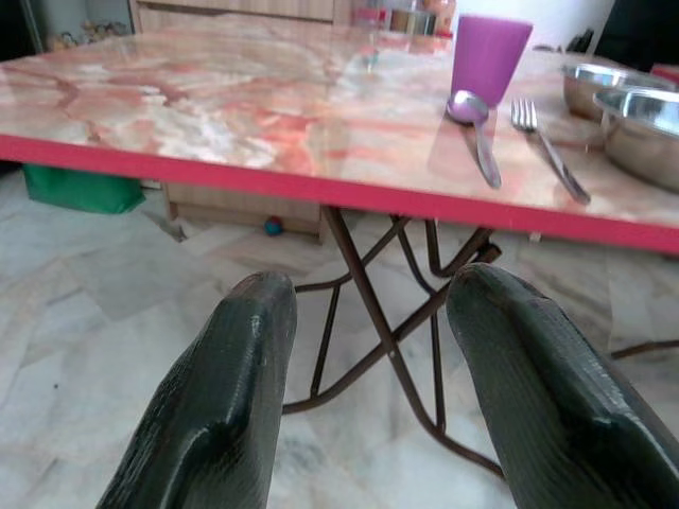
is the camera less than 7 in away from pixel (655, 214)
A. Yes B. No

B

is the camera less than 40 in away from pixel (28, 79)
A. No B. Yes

B

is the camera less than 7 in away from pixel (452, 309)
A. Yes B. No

A

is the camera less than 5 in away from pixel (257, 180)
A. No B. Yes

A

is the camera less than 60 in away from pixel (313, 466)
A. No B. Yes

B

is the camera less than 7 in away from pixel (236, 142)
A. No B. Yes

A

